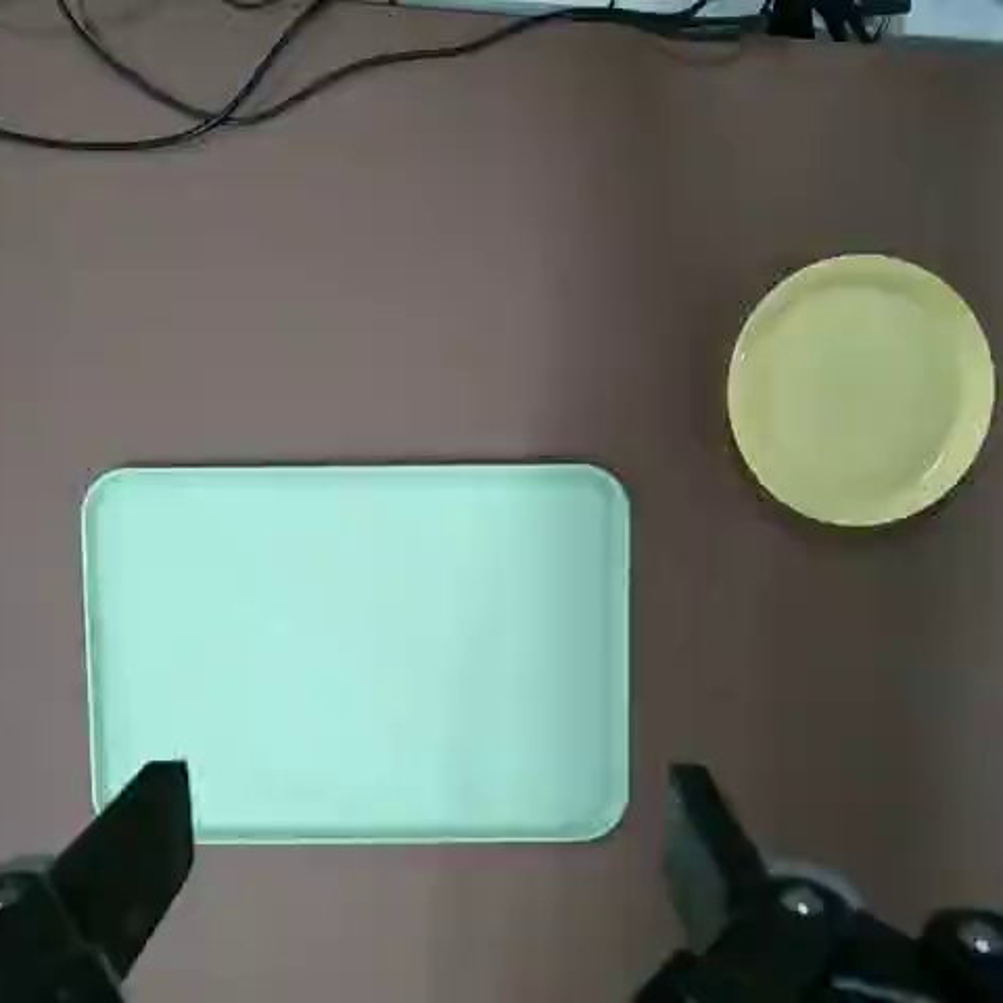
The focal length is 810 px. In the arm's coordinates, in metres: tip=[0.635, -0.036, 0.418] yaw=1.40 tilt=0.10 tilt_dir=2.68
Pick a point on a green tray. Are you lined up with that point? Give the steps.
Green tray: pixel (377, 652)
Going straight down, the gripper lands at: (457, 566)
Gap right in the picture ≈ -0.057 m
Gap up in the picture ≈ -0.062 m
Picture right, in the arm's axes = (cos(yaw), sin(yaw)) = (cos(1.40), sin(1.40)) = (0.170, 0.985)
Picture up, in the arm's axes = (-sin(yaw), cos(yaw)) = (-0.985, 0.170)
Move = gap right · picture right + gap up · picture up = -0.057 · (0.170, 0.985) + (-0.062) · (-0.985, 0.170) = (0.051, -0.067) m
Target = tip + move = (0.635, -0.036) + (0.051, -0.067) = (0.686, -0.103) m
Distance to move = √(0.051² + (-0.067)²) = 0.084 m
Lined up (within 0.02 m)? 0.084 ≥ 0.02, so no
